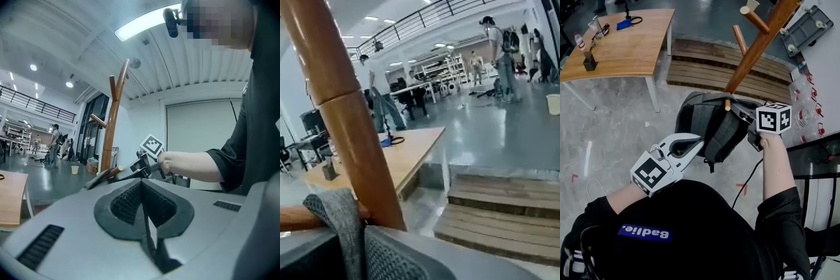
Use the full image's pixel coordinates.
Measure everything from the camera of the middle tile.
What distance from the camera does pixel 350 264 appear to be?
7.8 centimetres

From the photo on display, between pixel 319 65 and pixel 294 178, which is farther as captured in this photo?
pixel 294 178

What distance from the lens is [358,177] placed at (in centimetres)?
10.9

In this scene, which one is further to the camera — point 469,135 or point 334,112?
point 469,135

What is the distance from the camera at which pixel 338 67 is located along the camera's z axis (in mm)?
94

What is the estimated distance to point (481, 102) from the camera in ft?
12.102

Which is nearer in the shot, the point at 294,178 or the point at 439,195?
the point at 439,195

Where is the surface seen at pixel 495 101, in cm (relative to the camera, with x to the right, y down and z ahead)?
(162.2, -79.9, 352.7)

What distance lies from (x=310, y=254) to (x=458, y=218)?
5.059 ft

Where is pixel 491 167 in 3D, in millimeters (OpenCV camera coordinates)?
(728, 265, 1678)

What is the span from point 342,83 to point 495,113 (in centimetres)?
319.0

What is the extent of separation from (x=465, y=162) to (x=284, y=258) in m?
1.923

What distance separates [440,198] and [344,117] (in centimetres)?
179.1

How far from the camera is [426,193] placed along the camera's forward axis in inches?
73.21

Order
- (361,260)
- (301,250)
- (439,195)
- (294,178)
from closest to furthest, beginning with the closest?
(301,250)
(361,260)
(439,195)
(294,178)

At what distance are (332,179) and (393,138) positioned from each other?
691 millimetres

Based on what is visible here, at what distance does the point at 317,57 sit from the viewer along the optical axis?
0.088 metres

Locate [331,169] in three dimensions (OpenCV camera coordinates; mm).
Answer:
(-607, 202, 995)

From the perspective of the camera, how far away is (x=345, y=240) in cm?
7.9

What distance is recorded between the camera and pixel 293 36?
0.083m

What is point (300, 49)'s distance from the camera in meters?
0.084

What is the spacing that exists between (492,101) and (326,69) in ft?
12.866

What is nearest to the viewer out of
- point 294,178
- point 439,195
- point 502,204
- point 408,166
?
point 408,166
